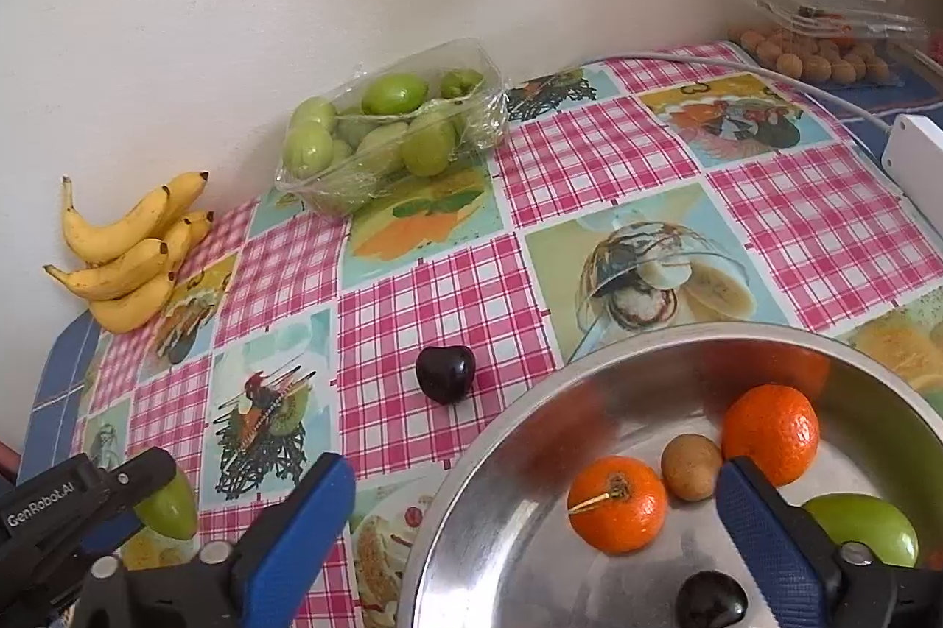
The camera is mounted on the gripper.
(1) Shove the small dark plum-like fruit seen at 443,367 away from the orange fruit seen at 770,426: does it go right or left in this picture?
Solution: Left
(2) Suppose a caption reads 'the orange fruit seen at 770,426 appears on the right side of the green fruit seen at 394,94'. Is the caption correct?
Solution: Yes
(3) If this scene were split into depth-ordered layers for compositing, would the layer for the green fruit seen at 394,94 sit below the layer for the orange fruit seen at 770,426?
Solution: Yes
(4) Suppose a haze effect is added that grows stronger toward the bottom of the picture; which of the small dark plum-like fruit seen at 443,367 or the green fruit seen at 394,94 looks hazier?
Solution: The small dark plum-like fruit
(5) With one ping from a sonar on the camera, would it pick up the echo off the small dark plum-like fruit seen at 443,367 before the one off the green fruit seen at 394,94?
Solution: Yes
